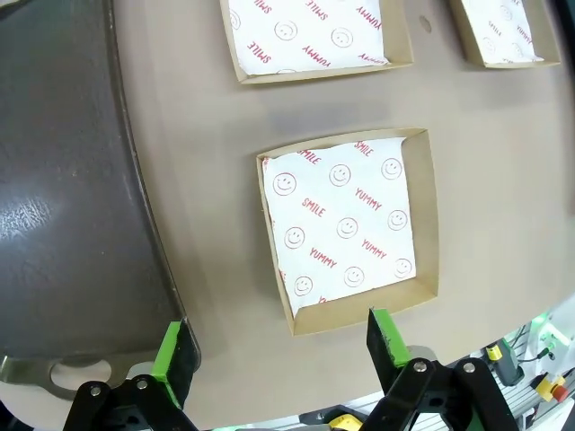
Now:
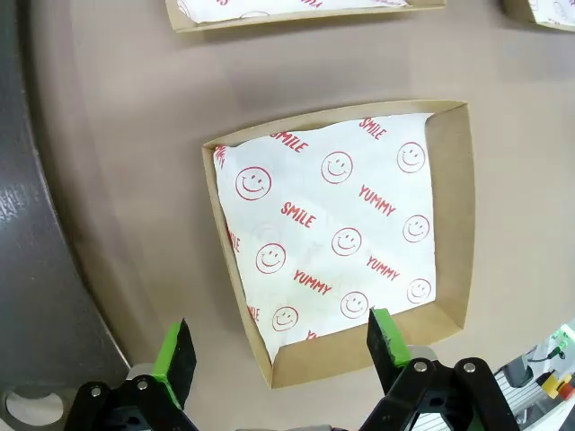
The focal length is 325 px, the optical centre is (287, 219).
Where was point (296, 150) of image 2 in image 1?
[313, 162]
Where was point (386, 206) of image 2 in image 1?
[375, 203]
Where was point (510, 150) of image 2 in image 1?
[470, 163]
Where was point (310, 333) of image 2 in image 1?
[321, 298]
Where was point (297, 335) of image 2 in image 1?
[312, 299]
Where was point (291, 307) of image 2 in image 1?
[308, 277]
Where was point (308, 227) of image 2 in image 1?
[320, 216]
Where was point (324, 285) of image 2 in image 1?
[331, 261]
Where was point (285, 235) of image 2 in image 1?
[304, 221]
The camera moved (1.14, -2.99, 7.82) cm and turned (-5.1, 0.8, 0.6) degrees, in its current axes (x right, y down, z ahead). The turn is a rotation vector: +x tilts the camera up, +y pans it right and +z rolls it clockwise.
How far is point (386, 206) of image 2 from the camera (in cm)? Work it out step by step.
In image 1: (375, 203)
Lens distortion: small
Without the rotation = (375, 203) rotated by (5.1, -0.8, -0.6) degrees = (371, 173)
Shift in y = 173 - 206 = -33 px
Pixels from centre = 173 - 219 = -46 px
Depth = (focal length * move down - pixels from centre * move ahead) / shift = (325 * (-2.99) - (-46) * 7.82) / (-33) = (-971.75 - (-359.72)) / (-33) = -612.03 / (-33) = 18.5 cm
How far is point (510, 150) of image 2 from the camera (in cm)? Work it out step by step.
In image 1: (470, 163)
Lens distortion: too large to triangulate
Estimated depth ~ 18.3 cm
